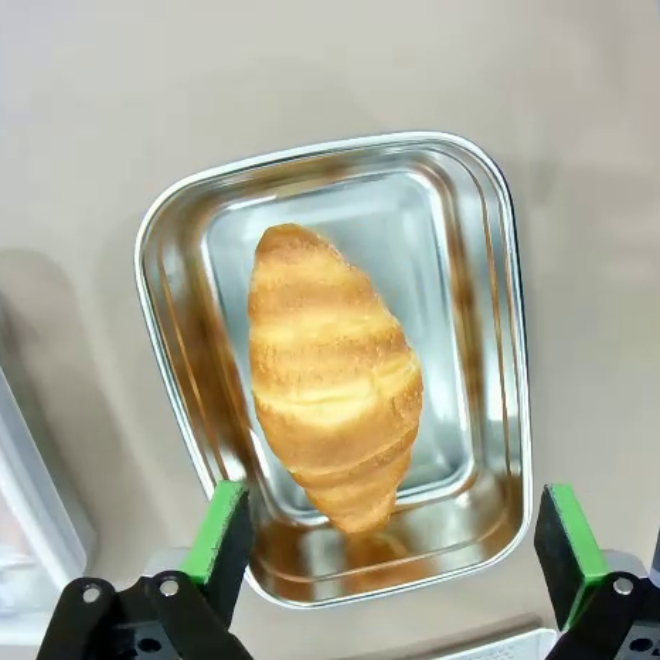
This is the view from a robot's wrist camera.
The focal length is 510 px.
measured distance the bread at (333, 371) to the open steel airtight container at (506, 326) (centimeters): 6.6
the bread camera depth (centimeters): 18.5
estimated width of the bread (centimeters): 6.8
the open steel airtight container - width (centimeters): 12.8
